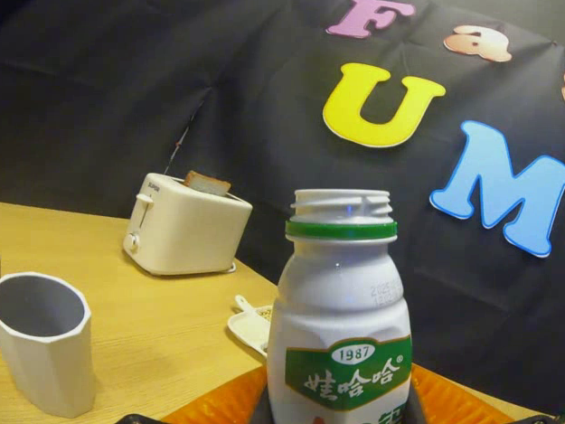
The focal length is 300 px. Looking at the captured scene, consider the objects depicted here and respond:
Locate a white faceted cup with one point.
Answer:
(41, 337)

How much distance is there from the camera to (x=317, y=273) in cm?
8.8

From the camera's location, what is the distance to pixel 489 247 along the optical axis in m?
0.51

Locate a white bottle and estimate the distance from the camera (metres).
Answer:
(339,328), 0.080 metres

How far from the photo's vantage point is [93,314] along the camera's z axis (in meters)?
0.29

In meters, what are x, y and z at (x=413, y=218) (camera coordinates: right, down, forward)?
(0.282, 0.011, 0.599)

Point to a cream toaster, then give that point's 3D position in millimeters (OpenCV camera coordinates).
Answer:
[183, 224], at (-161, 19, 460)

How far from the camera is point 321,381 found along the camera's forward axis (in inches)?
3.09

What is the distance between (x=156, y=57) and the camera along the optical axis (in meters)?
0.69

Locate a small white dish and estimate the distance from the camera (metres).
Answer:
(252, 328), 0.369 metres

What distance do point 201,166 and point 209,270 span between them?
0.48 m

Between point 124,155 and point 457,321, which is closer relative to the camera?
point 457,321

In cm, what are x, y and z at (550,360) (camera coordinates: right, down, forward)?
(58.3, 36.5, 37.0)

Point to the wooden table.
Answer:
[163, 337]

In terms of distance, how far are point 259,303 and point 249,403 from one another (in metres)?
0.41

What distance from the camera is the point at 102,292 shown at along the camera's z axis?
1.133 ft

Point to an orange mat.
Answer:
[217, 405]

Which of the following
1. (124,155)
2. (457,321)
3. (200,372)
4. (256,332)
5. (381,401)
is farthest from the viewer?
(124,155)

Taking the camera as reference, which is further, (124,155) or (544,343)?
(124,155)

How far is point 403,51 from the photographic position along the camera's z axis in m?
0.69

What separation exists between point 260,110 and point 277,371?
860mm

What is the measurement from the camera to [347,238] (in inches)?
3.36

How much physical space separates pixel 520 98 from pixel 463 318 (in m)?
0.66
